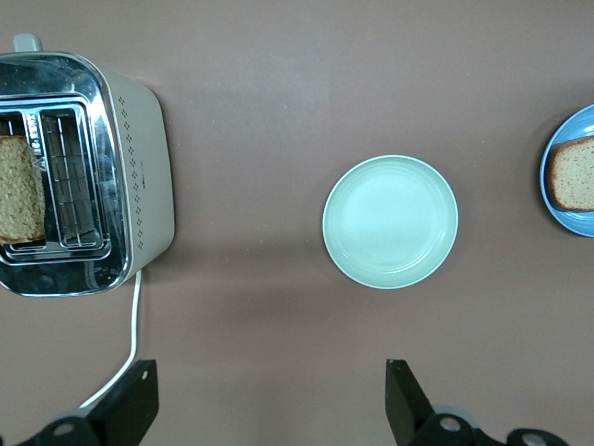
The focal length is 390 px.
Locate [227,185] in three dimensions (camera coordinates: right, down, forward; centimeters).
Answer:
(-10.3, -5.6, 57.5)

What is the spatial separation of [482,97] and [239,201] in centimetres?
38.5

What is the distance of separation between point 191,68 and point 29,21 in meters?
0.231

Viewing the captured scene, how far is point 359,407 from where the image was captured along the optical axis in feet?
2.090

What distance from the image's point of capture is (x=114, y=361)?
24.32 inches

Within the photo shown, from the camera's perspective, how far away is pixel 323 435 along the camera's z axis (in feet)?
2.117

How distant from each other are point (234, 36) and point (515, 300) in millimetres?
583

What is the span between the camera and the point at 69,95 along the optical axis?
0.374 metres

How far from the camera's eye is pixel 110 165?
389mm

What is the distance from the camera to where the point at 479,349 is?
24.49 inches

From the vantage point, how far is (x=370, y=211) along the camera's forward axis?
57.8cm

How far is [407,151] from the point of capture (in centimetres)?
56.9

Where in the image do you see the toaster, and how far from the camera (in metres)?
(145, 177), 0.457 metres

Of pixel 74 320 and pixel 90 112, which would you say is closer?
pixel 90 112

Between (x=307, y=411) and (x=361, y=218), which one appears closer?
(x=361, y=218)

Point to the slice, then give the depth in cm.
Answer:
(9, 187), 38.0 cm

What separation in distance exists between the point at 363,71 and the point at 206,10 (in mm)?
235

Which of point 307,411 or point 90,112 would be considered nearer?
point 90,112

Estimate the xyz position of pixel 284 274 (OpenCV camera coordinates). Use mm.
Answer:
(-19, 79, 598)
